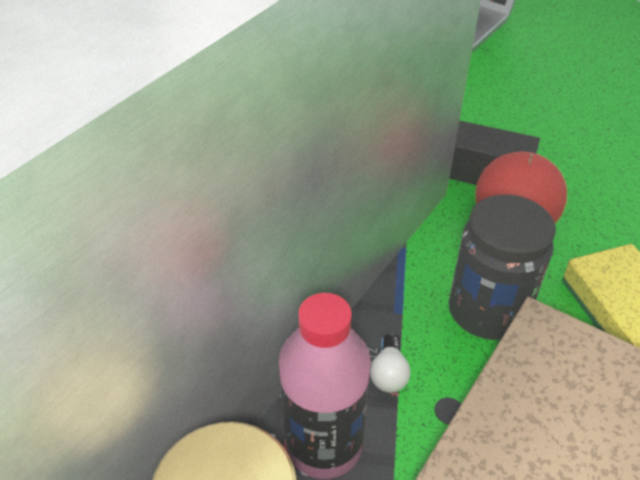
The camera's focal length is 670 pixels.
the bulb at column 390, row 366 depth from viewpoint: 503 mm
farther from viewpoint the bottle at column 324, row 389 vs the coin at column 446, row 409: the coin
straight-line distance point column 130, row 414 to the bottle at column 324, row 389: 111 mm
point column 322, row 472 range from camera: 467 mm
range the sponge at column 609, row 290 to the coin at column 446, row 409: 175 mm
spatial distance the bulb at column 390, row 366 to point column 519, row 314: 102 mm
